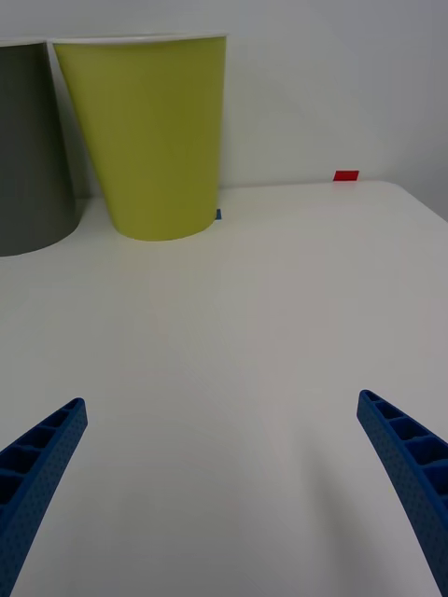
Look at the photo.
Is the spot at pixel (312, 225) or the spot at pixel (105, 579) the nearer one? The spot at pixel (105, 579).
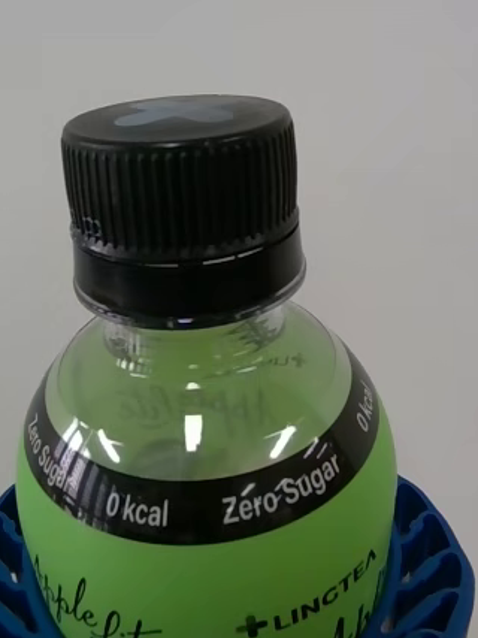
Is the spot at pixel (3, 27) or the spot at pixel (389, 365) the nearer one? The spot at pixel (3, 27).
